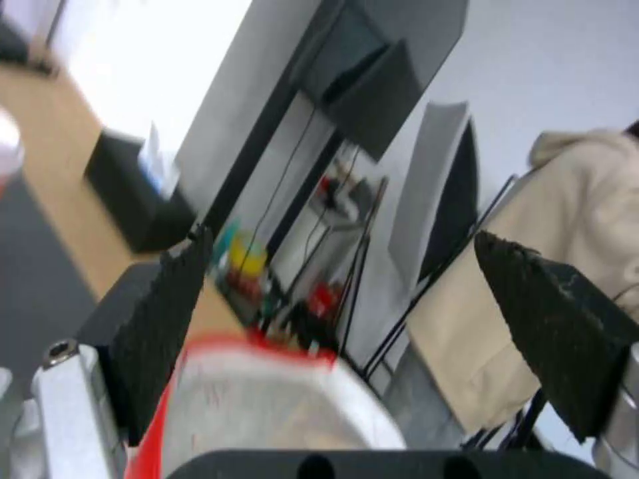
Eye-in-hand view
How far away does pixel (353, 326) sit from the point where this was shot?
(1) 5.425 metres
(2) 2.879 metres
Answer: (2) 2.879 metres
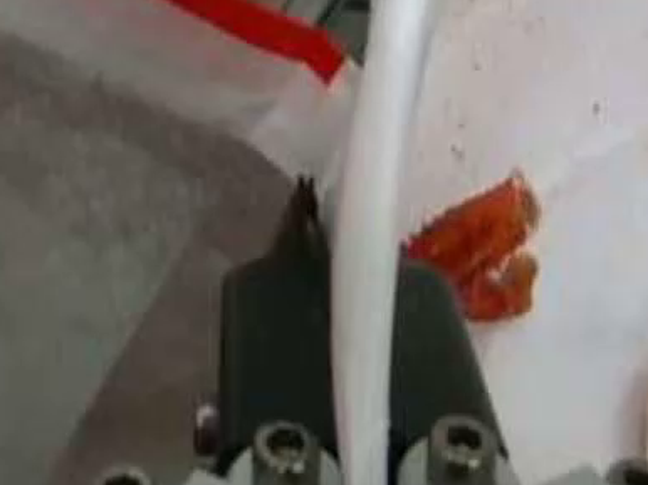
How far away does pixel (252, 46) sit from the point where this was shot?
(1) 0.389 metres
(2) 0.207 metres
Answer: (2) 0.207 metres
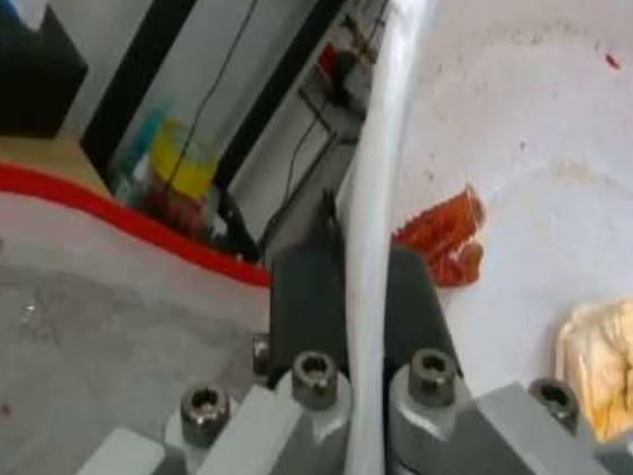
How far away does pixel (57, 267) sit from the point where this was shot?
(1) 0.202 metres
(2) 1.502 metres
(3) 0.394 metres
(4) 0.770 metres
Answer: (1) 0.202 metres
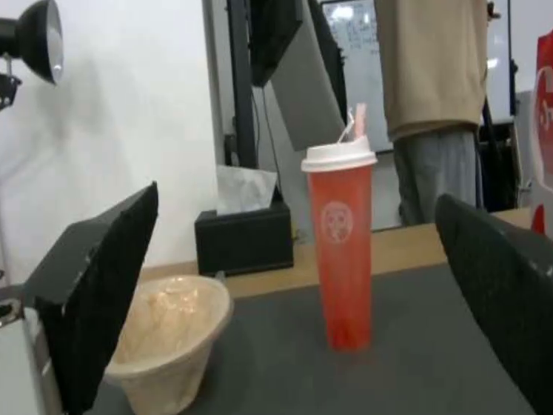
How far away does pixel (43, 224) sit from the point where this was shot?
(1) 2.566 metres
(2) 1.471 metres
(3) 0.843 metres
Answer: (3) 0.843 metres
